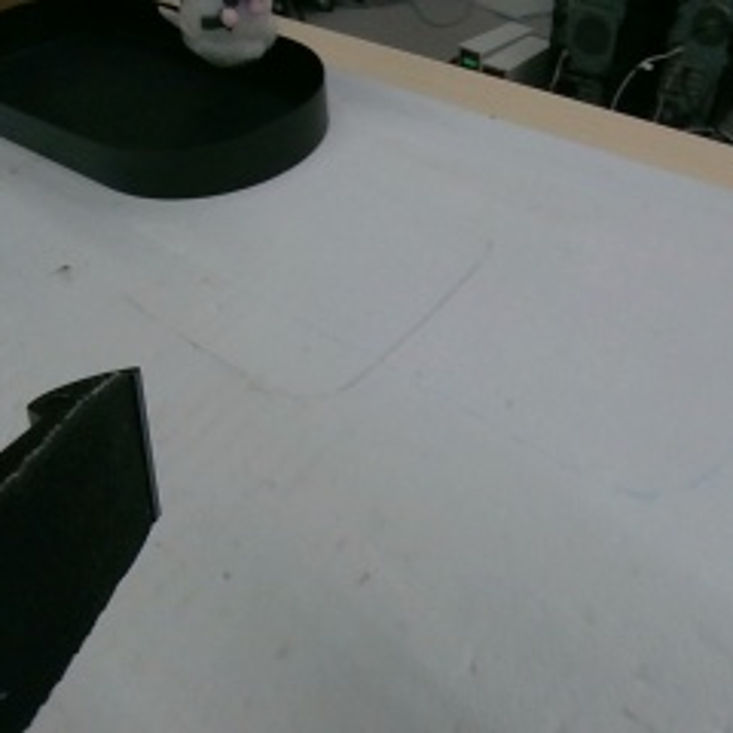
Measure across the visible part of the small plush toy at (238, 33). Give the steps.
Real size ≈ 5.8 cm
Opposite edges: (181, 33), (276, 33)
Size in pixels = 276 − 181 = 95 px
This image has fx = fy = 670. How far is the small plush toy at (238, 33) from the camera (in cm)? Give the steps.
Depth = focal length × real size / size in pixels = 670 × 5.8 / 95 = 40.9 cm
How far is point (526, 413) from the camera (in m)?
0.252
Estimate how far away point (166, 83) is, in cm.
46.1
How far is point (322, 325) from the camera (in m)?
0.289
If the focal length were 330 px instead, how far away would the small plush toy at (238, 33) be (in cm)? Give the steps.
Depth = focal length × real size / size in pixels = 330 × 5.8 / 95 = 20.1 cm
